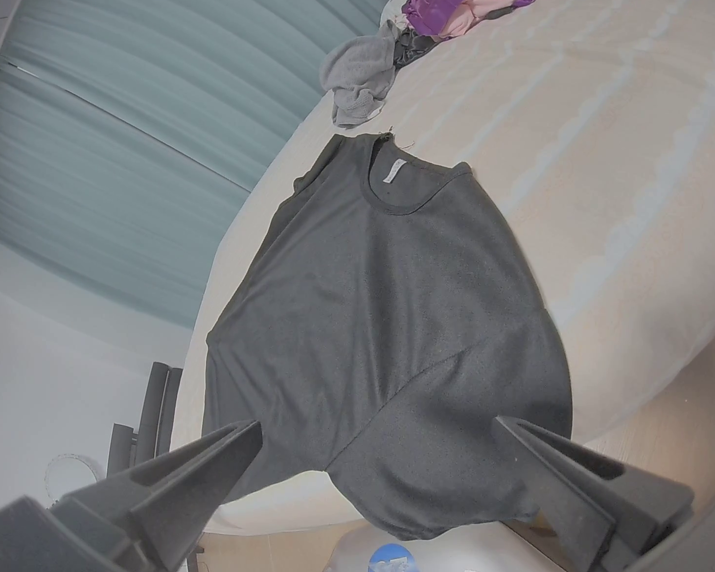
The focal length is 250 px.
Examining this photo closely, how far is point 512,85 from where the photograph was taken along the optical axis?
188 mm

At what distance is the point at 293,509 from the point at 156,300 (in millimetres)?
2611

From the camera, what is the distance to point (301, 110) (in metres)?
1.369

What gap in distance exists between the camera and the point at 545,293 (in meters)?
0.115

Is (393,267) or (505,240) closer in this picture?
(505,240)

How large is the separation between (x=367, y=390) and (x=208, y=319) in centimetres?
80.3

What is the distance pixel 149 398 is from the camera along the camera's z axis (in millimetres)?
1646

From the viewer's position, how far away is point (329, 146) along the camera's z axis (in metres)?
0.414

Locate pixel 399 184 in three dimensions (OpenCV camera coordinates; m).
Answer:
(0.043, -0.107, 0.254)

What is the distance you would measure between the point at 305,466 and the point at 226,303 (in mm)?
558

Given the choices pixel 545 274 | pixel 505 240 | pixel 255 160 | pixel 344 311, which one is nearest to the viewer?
pixel 545 274

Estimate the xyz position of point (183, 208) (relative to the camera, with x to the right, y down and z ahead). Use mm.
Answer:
(-1244, -563, 1580)

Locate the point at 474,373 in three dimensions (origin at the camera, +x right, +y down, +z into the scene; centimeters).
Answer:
(6.2, 4.6, 12.1)

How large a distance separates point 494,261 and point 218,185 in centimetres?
187.3

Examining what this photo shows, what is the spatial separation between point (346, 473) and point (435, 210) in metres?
0.213

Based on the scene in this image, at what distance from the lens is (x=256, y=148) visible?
146.3cm

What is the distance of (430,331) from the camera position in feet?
0.506

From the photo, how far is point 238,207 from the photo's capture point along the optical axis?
169.7 centimetres

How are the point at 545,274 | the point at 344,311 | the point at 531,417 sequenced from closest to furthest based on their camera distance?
the point at 531,417 → the point at 545,274 → the point at 344,311

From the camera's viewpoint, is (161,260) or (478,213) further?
(161,260)

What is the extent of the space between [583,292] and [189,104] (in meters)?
1.884

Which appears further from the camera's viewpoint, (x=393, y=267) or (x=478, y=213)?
(x=393, y=267)

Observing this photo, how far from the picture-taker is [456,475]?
109mm
